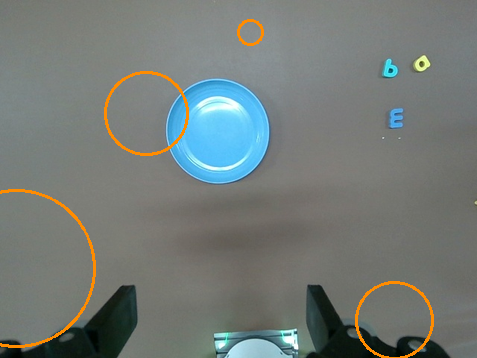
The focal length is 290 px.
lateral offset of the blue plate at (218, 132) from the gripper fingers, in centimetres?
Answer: Left by 3.5 cm.
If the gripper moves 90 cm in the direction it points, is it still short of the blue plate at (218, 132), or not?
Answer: No.
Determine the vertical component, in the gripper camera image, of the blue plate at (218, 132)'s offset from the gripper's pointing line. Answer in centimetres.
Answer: Up by 12.4 cm.
